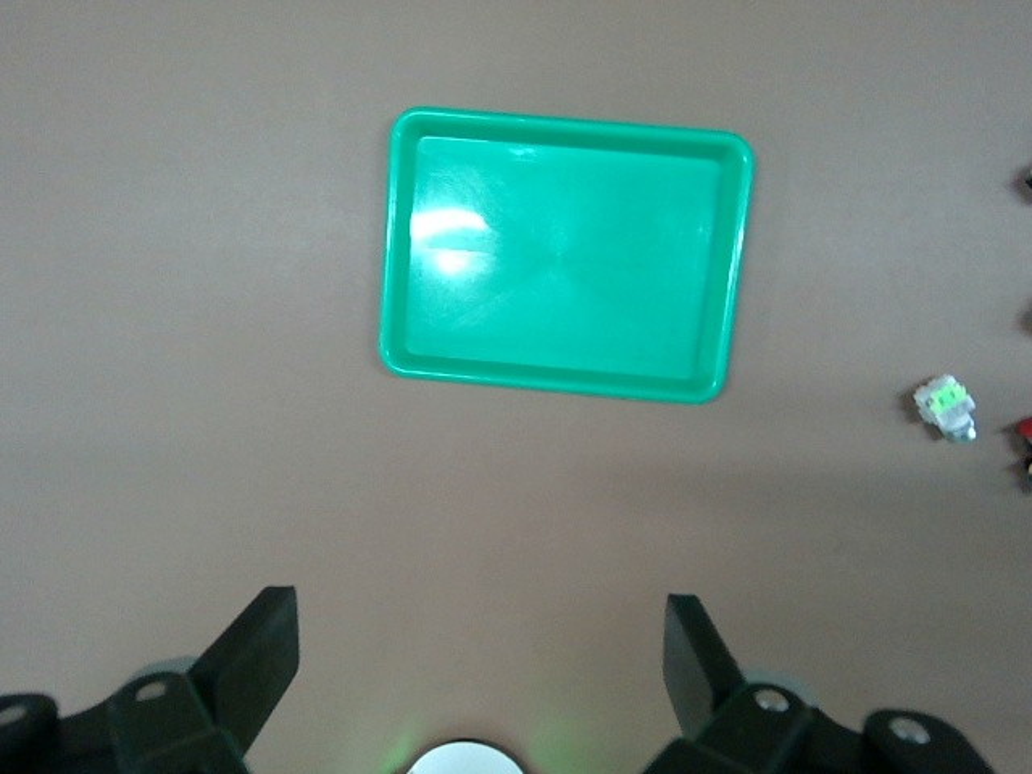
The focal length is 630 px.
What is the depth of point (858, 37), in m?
0.57
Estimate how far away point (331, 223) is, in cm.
61.5
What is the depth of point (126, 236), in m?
0.62
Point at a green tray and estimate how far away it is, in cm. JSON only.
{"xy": [565, 253], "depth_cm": 61.2}
